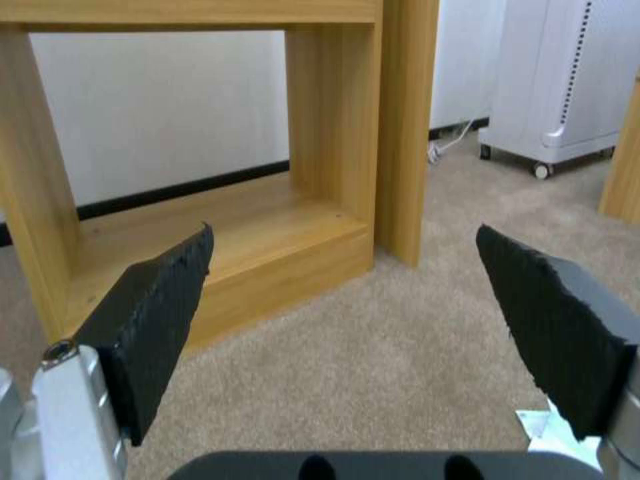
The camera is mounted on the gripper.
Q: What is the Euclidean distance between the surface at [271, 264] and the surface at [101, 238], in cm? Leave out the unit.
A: 39.0
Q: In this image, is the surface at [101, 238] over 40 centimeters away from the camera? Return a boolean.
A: True
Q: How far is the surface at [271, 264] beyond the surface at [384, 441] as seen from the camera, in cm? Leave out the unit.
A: 17.5
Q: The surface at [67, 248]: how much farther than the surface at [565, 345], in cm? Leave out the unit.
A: 50.4
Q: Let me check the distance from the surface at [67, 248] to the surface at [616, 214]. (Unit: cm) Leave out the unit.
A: 136.2
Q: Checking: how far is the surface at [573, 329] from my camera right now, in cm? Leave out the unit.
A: 7.9
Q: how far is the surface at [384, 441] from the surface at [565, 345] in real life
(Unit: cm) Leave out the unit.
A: 39.7
